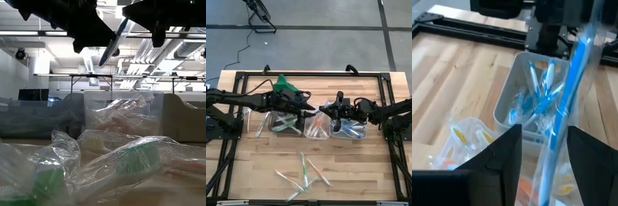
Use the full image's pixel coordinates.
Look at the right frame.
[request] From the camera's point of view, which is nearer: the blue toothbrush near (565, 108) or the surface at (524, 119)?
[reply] The blue toothbrush near (565, 108).
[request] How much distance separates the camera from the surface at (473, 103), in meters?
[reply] Roughly 0.395 m.
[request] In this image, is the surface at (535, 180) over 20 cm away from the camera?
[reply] Yes.
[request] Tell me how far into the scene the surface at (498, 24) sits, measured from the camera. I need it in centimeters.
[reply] Roughly 63.1 cm.
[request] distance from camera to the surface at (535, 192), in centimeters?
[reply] Roughly 23.7 cm.
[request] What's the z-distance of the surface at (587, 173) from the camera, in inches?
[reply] Roughly 3.0 in.
